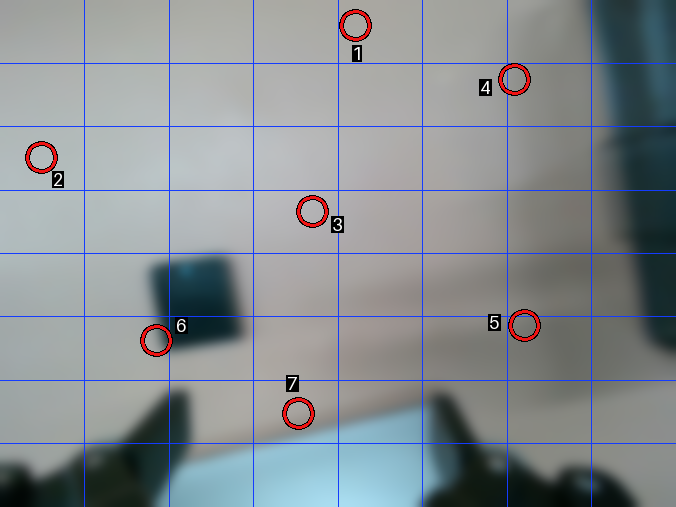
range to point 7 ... 15.8 in
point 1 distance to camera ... 14.5 in
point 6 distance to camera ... 15.7 in
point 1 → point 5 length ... 12.6 in
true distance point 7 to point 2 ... 13.7 in
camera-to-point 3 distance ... 15.1 in
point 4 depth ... 14.5 in
